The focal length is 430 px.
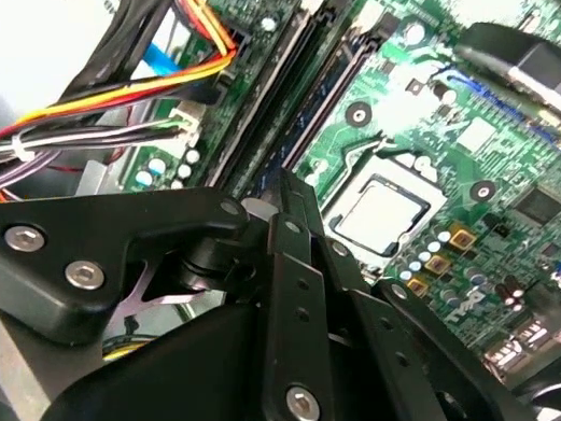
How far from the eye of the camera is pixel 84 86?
0.448 ft

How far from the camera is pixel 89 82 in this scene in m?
0.136

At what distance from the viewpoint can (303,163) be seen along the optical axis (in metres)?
0.207

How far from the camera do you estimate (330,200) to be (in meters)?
0.213

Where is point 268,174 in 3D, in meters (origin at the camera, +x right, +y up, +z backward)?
(-0.006, 0.016, -0.197)

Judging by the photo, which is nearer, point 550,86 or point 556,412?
point 550,86

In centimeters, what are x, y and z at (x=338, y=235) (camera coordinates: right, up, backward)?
(2.9, -1.3, -22.0)

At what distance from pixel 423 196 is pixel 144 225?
15.3 centimetres

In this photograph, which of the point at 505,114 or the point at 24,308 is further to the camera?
the point at 505,114

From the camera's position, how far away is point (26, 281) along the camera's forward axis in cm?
6.6

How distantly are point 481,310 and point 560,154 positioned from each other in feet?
0.324

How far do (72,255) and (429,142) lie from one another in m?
0.170

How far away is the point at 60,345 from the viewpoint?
0.229ft

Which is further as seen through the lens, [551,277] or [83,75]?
[551,277]

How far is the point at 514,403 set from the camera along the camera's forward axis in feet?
0.314

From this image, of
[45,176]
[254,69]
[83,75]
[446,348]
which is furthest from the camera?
[45,176]

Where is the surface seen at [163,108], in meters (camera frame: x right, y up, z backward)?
(-0.053, 0.046, -0.191)

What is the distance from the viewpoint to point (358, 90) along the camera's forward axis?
7.47 inches

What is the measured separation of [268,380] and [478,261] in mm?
203

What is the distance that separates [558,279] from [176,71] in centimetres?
22.7

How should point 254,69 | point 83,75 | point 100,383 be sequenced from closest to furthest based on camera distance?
point 100,383 → point 83,75 → point 254,69

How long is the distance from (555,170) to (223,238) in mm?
175

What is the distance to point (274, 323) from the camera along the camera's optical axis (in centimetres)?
7.8
